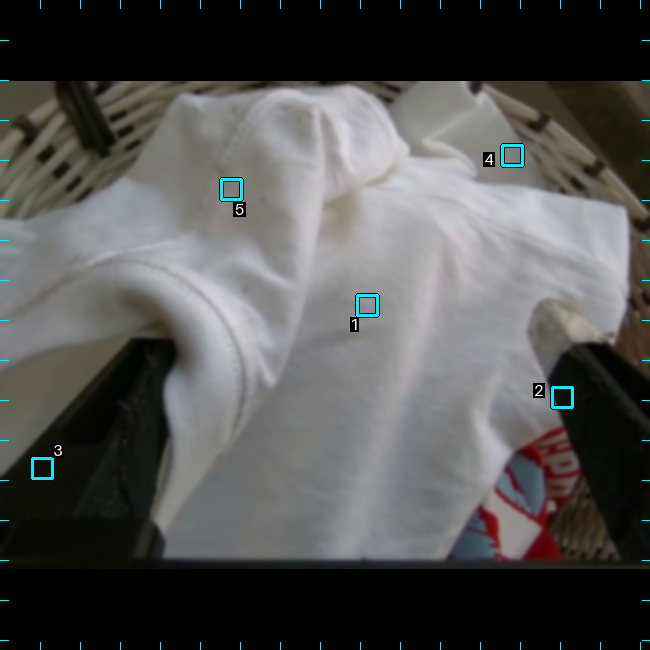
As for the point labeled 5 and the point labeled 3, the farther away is the point labeled 5.
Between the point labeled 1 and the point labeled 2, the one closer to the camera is the point labeled 2.
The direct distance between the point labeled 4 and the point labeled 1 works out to 162 millimetres.
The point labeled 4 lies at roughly 247 millimetres from the camera.
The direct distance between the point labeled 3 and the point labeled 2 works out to 102 millimetres.
